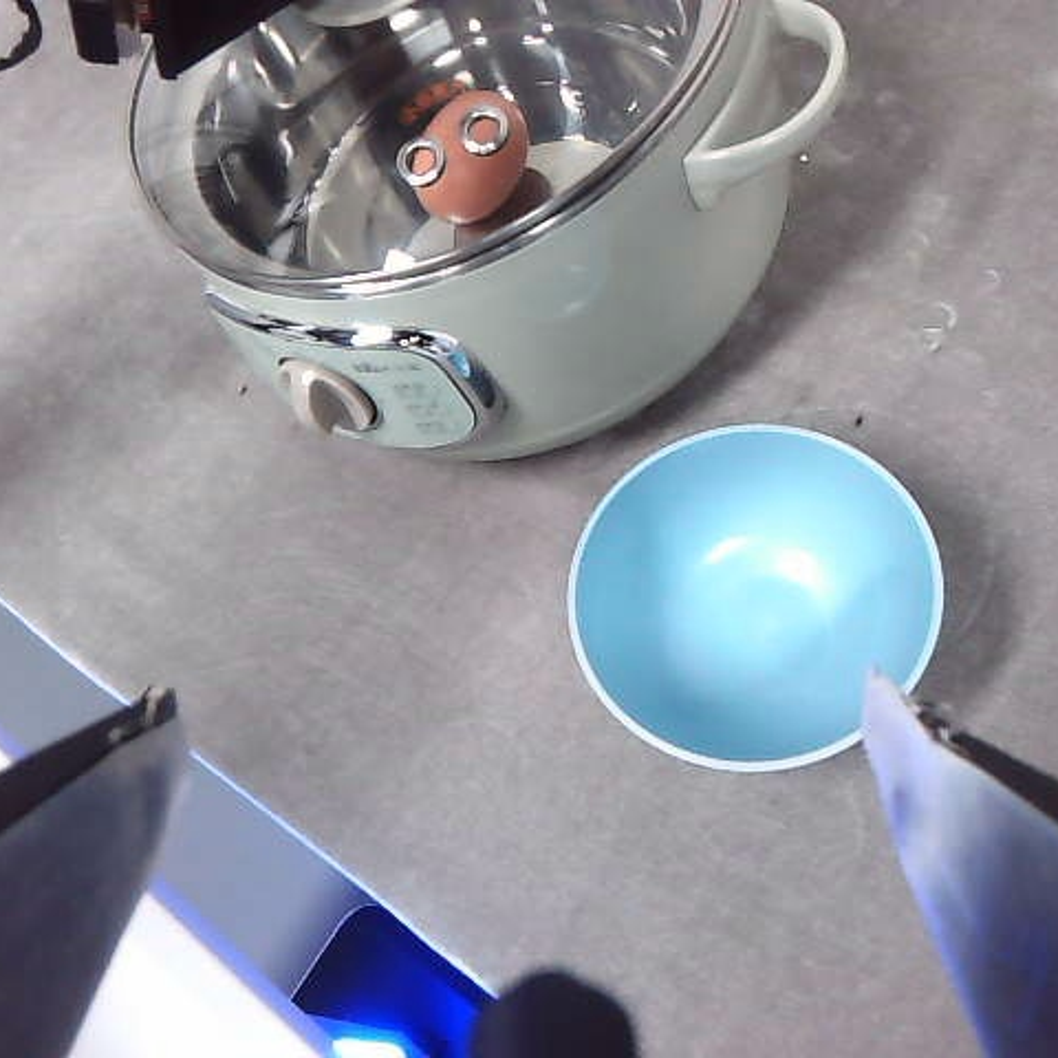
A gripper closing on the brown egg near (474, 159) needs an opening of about 55 mm.
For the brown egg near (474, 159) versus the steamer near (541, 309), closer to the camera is the steamer.
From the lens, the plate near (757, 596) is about 374 mm away.
